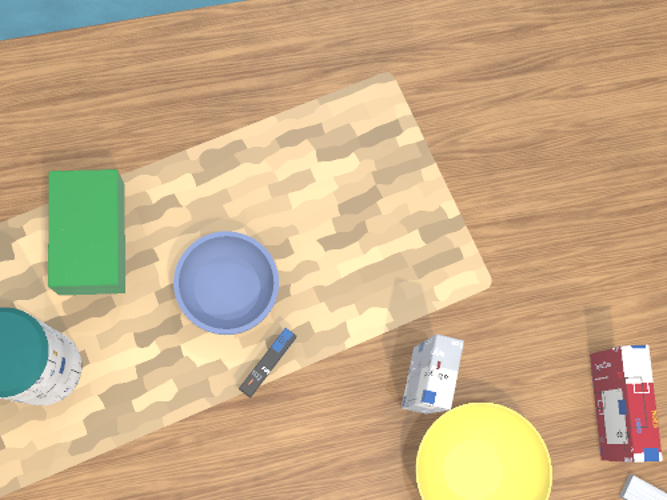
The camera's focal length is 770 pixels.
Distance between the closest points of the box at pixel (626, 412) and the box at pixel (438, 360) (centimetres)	13.7 cm
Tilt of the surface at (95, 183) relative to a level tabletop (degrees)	0 degrees
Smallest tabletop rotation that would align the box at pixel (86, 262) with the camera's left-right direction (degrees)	87 degrees
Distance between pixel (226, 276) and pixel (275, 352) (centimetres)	8.5 cm
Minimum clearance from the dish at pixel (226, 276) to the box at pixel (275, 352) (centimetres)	1.9 cm
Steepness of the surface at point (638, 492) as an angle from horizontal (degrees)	0 degrees
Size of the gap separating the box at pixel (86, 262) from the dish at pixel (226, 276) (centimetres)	4.5 cm
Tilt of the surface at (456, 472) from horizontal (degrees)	0 degrees
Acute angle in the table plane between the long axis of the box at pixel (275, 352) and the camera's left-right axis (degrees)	54 degrees
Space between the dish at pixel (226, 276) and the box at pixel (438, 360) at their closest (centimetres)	13.0 cm
